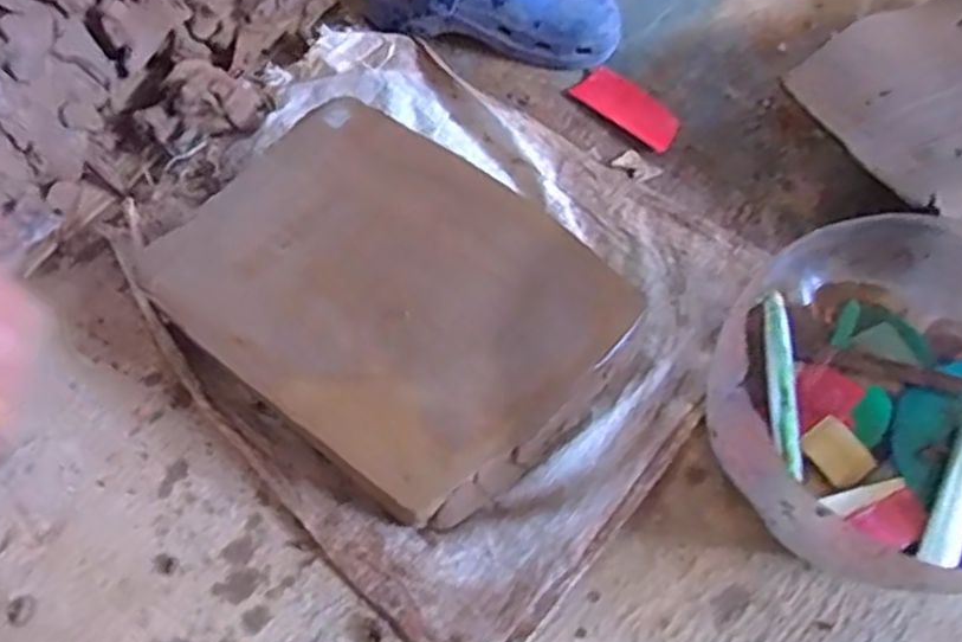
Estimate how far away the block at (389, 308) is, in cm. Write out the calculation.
Edges: (242, 168), (545, 426)
Real size ~ 32.2 cm
Size in the image = sqrt((545 - 242)**2 + (426 - 168)**2) = 398 px
Focal length ~ 800 px
Depth = focal length * real size / size in the image = 800 * 32.2 / 398 = 64.7 cm
